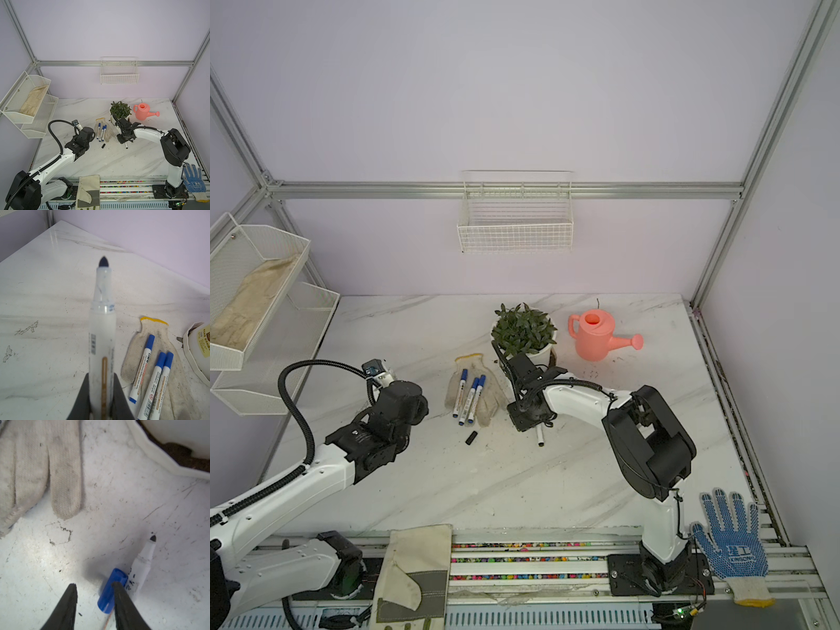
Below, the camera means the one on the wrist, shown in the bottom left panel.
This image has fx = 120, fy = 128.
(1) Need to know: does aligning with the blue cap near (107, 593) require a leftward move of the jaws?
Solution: no
